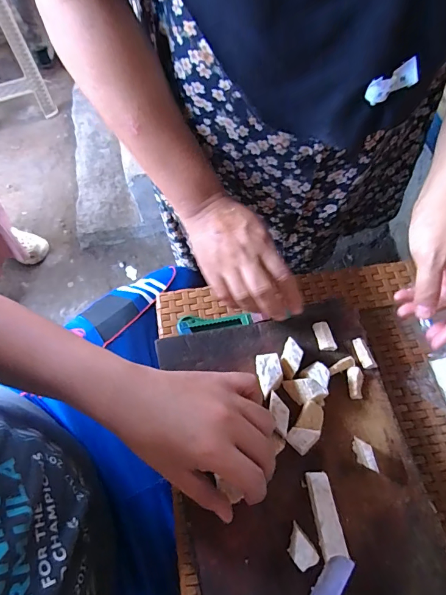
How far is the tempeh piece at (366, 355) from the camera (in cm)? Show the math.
Endpoints: (355, 338), (371, 369)
True span ≈ 3.8 cm
Span in the image = √((371 - 355)² + (369 - 338)²) = 35 px
Focal length ≈ 380 px
Depth = focal length · true span / span in the image = 380 · 3.8 / 35 = 41.3 cm
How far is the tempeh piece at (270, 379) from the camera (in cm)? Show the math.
Endpoints: (258, 355), (269, 398)
True span ≈ 4.6 cm
Span in the image = √((269 - 258)² + (398 - 355)²) = 44 px
Depth = focal length · true span / span in the image = 380 · 4.6 / 44 = 39.7 cm
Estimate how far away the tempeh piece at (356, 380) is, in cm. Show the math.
Endpoints: (355, 365), (355, 400)
True span ≈ 3.6 cm
Span in the image = 400 - 365 = 35 px
Depth = focal length · true span / span in the image = 380 · 3.6 / 35 = 39.1 cm
